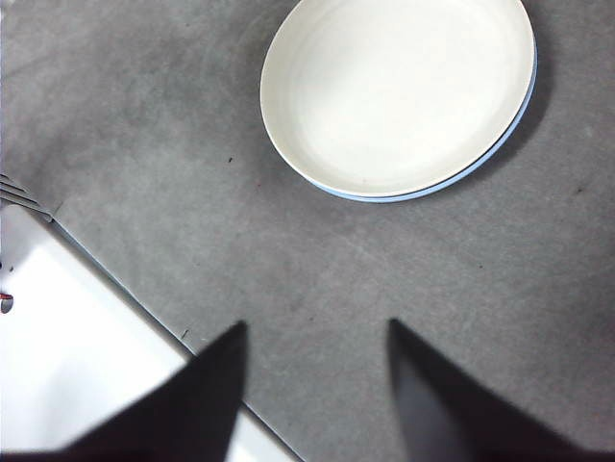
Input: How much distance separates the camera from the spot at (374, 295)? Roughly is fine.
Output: 0.32 meters
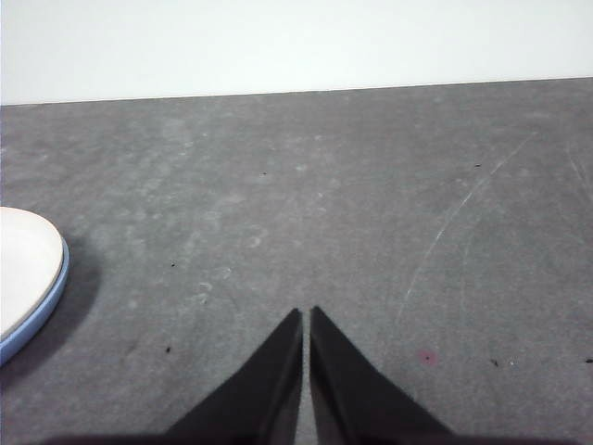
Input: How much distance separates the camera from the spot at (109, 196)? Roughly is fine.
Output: 0.43 meters
